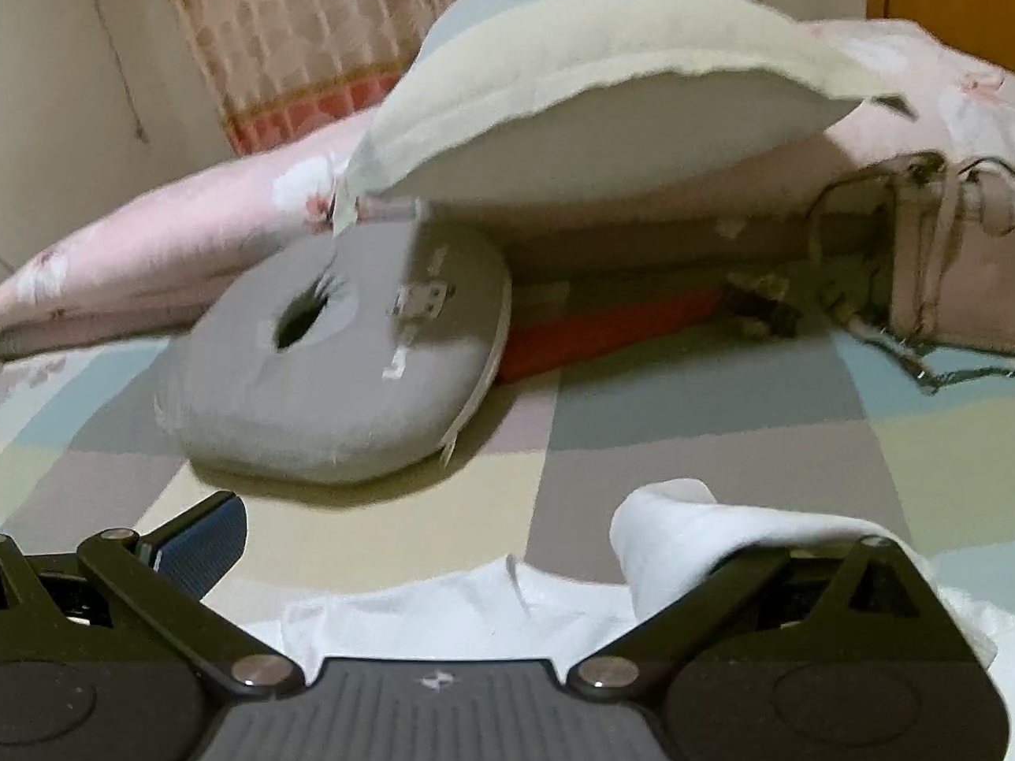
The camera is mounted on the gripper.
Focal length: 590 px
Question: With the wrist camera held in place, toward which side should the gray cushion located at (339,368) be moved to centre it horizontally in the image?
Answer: Right.

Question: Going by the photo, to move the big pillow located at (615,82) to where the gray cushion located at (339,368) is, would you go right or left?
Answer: Left.

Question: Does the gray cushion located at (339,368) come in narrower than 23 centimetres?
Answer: Nope.

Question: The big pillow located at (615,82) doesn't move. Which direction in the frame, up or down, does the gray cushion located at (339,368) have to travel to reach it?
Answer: Up.

